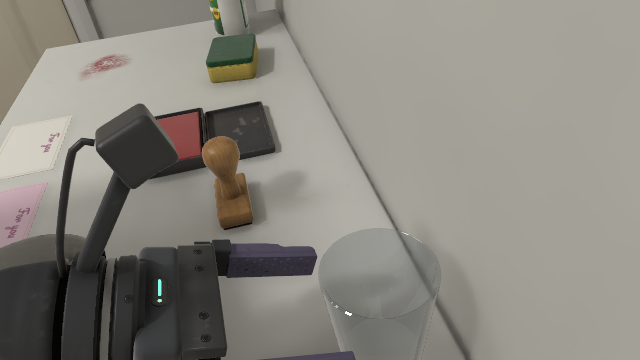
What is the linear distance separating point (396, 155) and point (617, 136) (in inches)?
8.82

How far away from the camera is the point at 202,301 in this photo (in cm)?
23.3

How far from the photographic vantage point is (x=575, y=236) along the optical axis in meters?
0.173

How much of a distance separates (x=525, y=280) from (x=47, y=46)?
4.814 ft

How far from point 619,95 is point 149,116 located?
0.534ft

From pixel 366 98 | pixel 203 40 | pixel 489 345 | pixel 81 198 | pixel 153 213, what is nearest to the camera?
pixel 489 345

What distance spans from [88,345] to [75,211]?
30.4 centimetres

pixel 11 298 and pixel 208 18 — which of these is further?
pixel 208 18

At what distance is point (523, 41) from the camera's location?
17.8 cm

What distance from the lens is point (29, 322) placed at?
196 millimetres

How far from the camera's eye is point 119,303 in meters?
0.209

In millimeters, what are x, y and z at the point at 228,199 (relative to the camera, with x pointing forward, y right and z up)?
(429, -83, -18)

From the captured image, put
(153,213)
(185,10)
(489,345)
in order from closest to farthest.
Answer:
(489,345) < (153,213) < (185,10)

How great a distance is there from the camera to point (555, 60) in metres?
0.162

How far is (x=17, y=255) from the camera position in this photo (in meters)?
0.361

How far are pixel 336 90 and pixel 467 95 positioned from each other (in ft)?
1.020

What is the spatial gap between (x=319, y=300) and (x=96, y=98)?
48.5cm

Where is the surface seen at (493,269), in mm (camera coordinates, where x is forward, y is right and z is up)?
(244, 89, -46)

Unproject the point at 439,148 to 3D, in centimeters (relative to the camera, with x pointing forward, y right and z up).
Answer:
(27.9, 7.0, 1.9)

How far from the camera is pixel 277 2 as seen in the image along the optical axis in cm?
87.7

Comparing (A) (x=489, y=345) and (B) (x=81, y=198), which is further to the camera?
(B) (x=81, y=198)

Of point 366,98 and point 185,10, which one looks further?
point 185,10

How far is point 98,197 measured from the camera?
1.571 feet
